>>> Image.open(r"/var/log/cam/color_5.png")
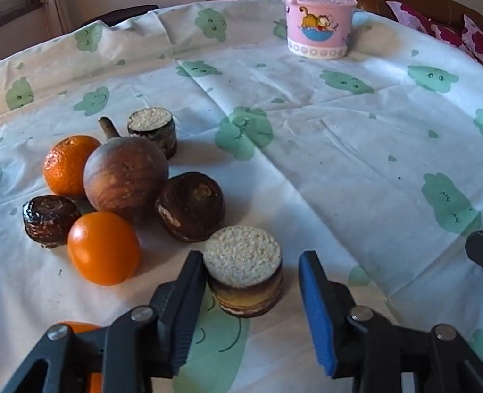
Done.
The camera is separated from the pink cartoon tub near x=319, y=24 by 12 inches.
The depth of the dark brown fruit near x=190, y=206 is 6 inches.
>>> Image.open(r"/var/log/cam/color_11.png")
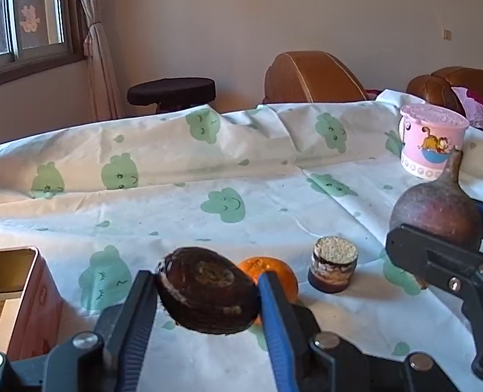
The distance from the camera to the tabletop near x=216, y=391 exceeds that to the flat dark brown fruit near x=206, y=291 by 2 inches.
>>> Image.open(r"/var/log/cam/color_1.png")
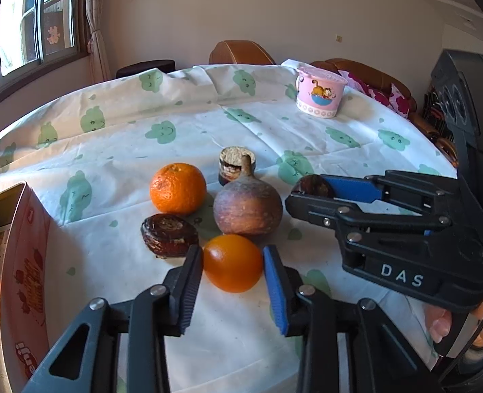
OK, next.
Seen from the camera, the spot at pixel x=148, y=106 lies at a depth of 11 inches.
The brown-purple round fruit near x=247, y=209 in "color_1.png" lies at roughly 5 inches from the camera.
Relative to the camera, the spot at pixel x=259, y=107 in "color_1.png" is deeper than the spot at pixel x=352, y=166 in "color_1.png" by 4 inches.
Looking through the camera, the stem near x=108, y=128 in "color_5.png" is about 6 inches away.
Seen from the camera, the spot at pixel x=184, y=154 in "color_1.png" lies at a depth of 9 inches.
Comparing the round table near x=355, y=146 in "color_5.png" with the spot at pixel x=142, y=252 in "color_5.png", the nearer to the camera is the spot at pixel x=142, y=252 in "color_5.png".
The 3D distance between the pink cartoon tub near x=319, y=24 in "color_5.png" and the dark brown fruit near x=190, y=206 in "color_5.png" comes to 12 inches.
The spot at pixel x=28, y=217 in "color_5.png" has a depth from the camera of 5 inches.
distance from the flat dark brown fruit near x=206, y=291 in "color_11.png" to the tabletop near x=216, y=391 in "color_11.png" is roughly 3 inches
